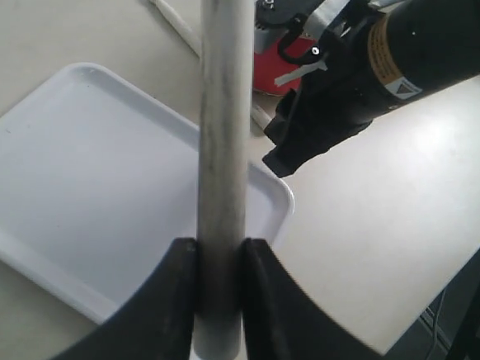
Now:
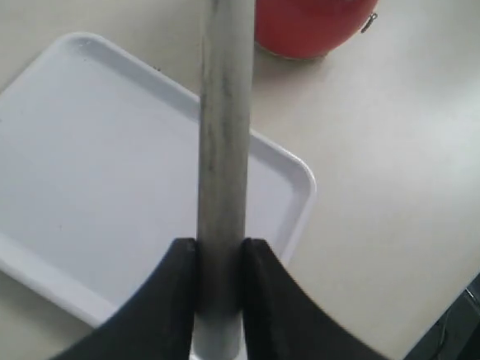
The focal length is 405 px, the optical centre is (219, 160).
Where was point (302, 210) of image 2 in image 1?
[281, 223]
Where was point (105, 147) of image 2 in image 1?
[102, 160]
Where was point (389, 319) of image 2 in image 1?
[363, 327]
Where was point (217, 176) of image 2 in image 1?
moved
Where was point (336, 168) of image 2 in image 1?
[312, 189]
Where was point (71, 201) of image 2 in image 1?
[69, 206]
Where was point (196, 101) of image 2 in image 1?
[187, 124]
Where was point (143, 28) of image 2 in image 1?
[141, 62]
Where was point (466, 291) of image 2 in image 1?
[434, 308]
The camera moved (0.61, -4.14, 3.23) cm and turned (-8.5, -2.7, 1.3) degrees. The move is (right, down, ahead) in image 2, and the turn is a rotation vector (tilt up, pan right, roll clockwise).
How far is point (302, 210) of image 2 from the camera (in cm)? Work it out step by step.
Match in image 1: (281, 223)
Lens distortion: small
Corrected for the turn = (281, 223) rotated by (8.5, 2.7, -1.3) degrees = (301, 161)
Shift in y = 161 - 210 = -49 px
Pixels from centre = 161 - 160 = 1 px
Depth = (focal length * move down - pixels from centre * move ahead) / shift = (405 * (-4.14) - 1 * 3.23) / (-49) = (-1676.7 - 3.23) / (-49) = -1679.93 / (-49) = 34.3 cm
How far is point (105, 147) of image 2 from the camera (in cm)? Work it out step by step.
Match in image 1: (102, 160)
Lens distortion: small
Corrected for the turn = (102, 160) rotated by (8.5, 2.7, -1.3) degrees = (121, 102)
Shift in y = 102 - 147 = -45 px
Pixels from centre = 102 - 160 = -58 px
Depth = (focal length * move down - pixels from centre * move ahead) / shift = (405 * (-4.14) - (-58) * 3.23) / (-45) = (-1676.7 - (-187.34)) / (-45) = -1489.36 / (-45) = 33.1 cm
